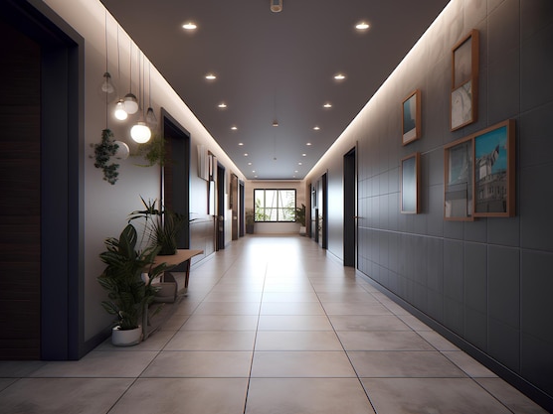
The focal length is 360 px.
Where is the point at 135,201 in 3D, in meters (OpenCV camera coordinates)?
(-1.65, -0.07, 4.28)

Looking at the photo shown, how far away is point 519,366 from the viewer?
7.91ft

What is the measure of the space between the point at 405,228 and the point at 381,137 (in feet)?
5.50

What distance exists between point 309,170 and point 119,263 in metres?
12.7

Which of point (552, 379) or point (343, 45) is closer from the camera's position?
point (552, 379)

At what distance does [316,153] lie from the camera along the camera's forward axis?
1094 cm

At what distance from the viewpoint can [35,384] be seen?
2.52 meters

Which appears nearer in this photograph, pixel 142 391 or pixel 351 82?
pixel 142 391

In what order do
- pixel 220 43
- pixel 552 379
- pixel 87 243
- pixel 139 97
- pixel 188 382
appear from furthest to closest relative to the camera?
1. pixel 139 97
2. pixel 220 43
3. pixel 87 243
4. pixel 188 382
5. pixel 552 379

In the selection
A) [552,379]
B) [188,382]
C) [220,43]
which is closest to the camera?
[552,379]

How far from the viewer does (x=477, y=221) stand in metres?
2.89

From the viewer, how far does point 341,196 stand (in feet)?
28.2

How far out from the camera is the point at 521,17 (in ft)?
7.88

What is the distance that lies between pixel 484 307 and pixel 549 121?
143 cm

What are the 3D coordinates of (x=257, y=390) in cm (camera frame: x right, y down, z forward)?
(-13, 123, 243)

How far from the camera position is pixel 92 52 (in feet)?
10.8

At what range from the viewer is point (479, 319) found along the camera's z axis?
2870 mm

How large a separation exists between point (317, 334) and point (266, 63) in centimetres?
314

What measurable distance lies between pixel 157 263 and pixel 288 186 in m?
16.2

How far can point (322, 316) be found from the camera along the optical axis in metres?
4.19

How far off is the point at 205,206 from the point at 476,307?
272 inches

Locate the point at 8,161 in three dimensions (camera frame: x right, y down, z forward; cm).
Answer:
(-214, -36, 291)

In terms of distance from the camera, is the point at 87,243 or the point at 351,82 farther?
the point at 351,82
